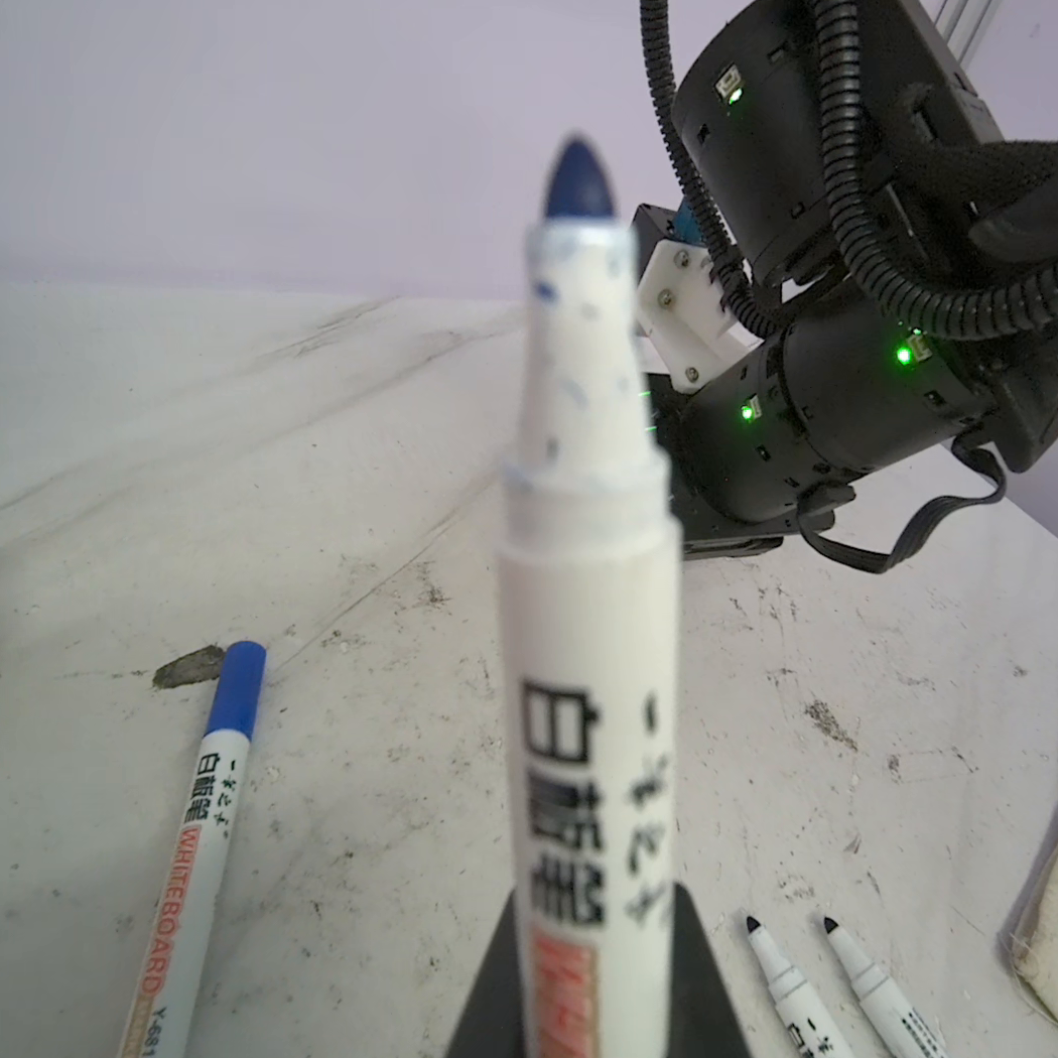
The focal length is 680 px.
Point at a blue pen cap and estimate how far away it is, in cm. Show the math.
Position in the image: (242, 672)
Opposite edges: (230, 730), (247, 641)
Span in the image = √((247 − 230)² + (730 − 641)²) = 91 px
Actual span ≈ 3.0 cm
Depth = focal length × actual span / span in the image = 680 × 3.0 / 91 = 22.4 cm
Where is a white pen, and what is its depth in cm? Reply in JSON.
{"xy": [900, 1025], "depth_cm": 21.7}
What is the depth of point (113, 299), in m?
0.374
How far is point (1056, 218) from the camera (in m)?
0.142
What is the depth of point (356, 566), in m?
0.294
